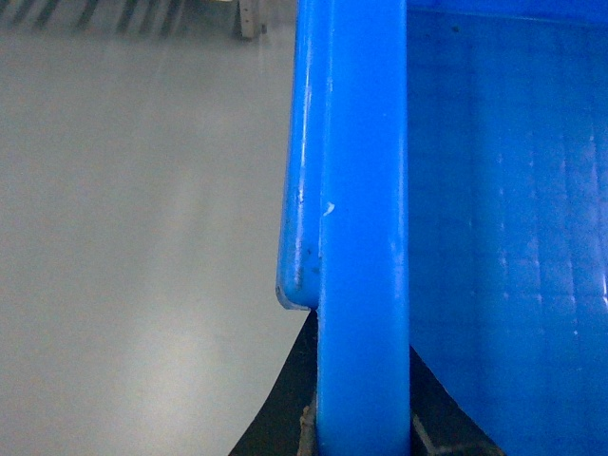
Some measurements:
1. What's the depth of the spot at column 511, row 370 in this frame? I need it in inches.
8.4 in
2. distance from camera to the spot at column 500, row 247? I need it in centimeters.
23.0 cm
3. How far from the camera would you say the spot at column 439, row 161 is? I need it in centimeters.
23.9 cm
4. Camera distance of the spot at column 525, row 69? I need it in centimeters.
25.5 cm
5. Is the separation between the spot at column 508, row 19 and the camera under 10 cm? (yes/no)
no
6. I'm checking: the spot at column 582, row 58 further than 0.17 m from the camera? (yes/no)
yes
